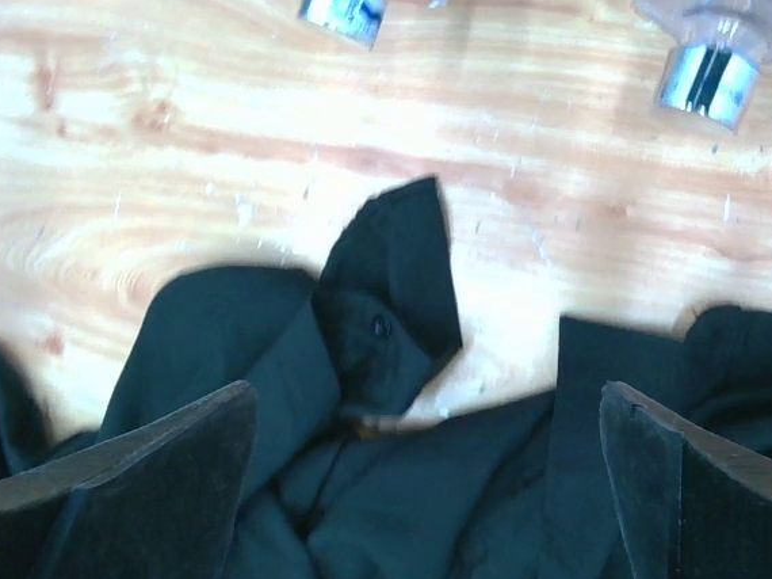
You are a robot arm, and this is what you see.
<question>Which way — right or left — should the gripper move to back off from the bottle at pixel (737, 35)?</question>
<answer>left</answer>
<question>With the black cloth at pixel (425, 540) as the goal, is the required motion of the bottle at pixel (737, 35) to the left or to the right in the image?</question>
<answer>left</answer>
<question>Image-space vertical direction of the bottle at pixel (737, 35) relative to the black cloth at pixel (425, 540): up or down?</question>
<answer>up</answer>
